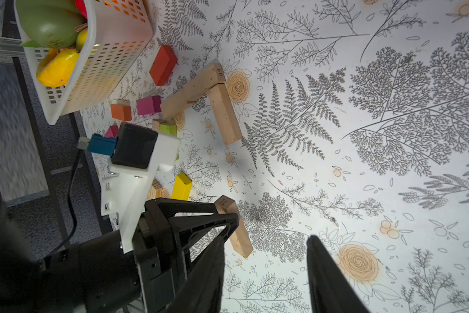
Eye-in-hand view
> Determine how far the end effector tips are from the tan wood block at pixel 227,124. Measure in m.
0.20
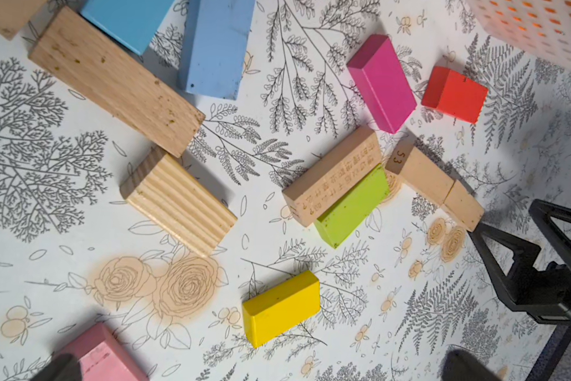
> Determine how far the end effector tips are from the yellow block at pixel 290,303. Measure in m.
0.17
